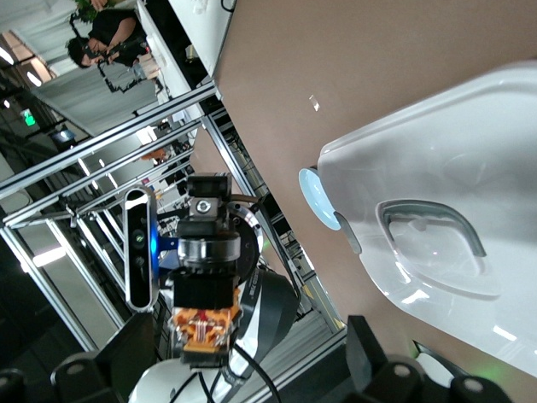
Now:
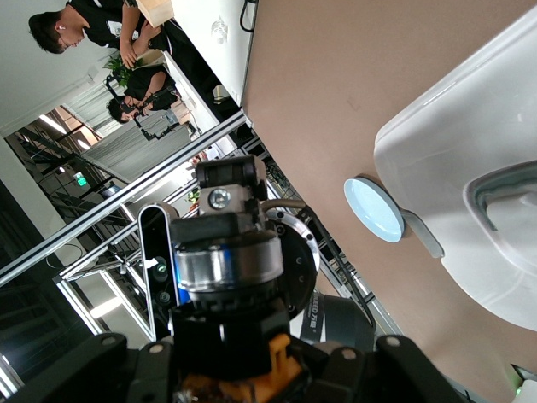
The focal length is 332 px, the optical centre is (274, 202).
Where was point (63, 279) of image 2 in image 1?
[6, 226]
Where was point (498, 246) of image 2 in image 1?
[395, 253]
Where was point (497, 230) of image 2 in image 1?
[394, 241]
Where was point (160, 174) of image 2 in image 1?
[125, 133]
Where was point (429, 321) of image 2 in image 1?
[356, 300]
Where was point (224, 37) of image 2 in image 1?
[203, 9]
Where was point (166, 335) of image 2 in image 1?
on the gripper
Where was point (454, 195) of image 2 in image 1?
[370, 210]
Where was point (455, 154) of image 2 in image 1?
[372, 182]
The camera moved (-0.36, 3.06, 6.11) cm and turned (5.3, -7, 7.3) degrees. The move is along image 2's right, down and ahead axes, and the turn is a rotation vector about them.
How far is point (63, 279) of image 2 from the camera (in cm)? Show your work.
Same point in image 1: (6, 226)
Lens distortion: small
Corrected for the turn = (6, 226) rotated by (-5.3, 7, -7.3) degrees = (70, 283)
Disparity in x = 70 − 63 = 7 px, too small to triangulate
Depth by eye ≈ 173.9 cm
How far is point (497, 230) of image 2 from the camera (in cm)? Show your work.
Same point in image 1: (394, 241)
Lens distortion: small
Corrected for the turn = (394, 241) rotated by (-5.3, 7, -7.3) degrees = (451, 256)
Disparity in x = 451 − 497 = -46 px
Pixels from centre = 451 − 274 = 177 px
Depth = (focal length × move right − pixels from centre × move ahead) / disparity = (332 × (-0.36) − 177 × 6.11) / (-46) = (-119.52 − 1081.47) / (-46) = -1200.99 / (-46) = 26.1 cm
